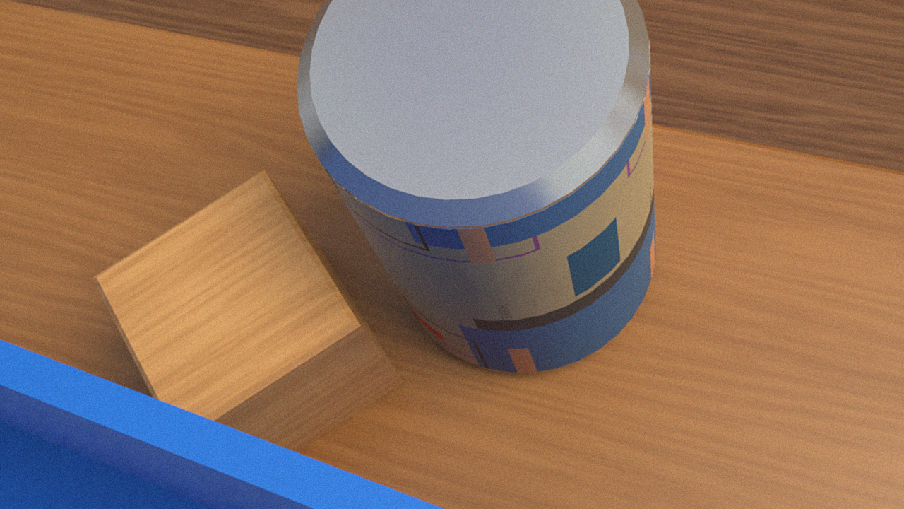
[INFO] the point at x=806, y=67 z-depth: 133.4 centimeters
[INFO] the block @ x=247, y=321 z-depth: 28.6 centimeters
[INFO] the can @ x=493, y=164 z-depth: 22.6 centimeters
